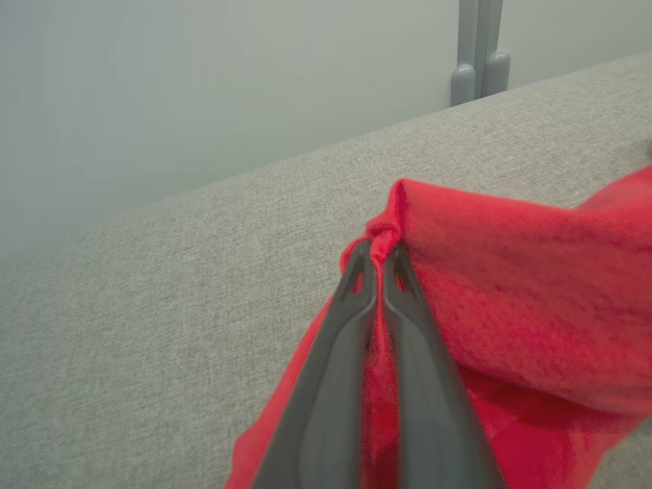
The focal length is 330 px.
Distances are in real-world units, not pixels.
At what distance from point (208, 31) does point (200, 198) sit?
28.1 cm

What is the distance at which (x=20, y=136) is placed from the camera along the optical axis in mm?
461

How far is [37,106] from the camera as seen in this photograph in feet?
1.435

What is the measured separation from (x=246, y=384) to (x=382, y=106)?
47.5cm

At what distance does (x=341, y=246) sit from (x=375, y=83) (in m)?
0.396

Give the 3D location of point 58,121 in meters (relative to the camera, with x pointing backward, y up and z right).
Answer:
(-0.455, 0.160, -0.346)

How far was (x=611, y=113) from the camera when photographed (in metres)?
0.184

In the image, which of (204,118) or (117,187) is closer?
(204,118)

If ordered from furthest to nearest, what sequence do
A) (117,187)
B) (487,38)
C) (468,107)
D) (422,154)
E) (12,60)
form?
(117,187)
(487,38)
(12,60)
(468,107)
(422,154)

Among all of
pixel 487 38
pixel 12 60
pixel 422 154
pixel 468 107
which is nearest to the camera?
pixel 422 154

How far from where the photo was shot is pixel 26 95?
42.4 cm

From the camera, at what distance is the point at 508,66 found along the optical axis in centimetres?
49.3

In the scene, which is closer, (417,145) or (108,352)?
(108,352)

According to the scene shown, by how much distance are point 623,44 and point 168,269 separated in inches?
29.80

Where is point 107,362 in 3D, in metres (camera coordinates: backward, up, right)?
(-0.170, -0.056, -0.103)

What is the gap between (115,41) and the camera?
39.6cm

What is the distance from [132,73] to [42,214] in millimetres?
291

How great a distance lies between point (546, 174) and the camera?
0.165 metres

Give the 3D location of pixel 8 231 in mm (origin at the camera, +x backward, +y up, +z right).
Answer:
(-569, 20, -504)

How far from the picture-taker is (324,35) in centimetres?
42.2

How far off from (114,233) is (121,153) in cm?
32.8

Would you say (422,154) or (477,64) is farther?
(477,64)

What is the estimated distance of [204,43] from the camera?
1.348 feet
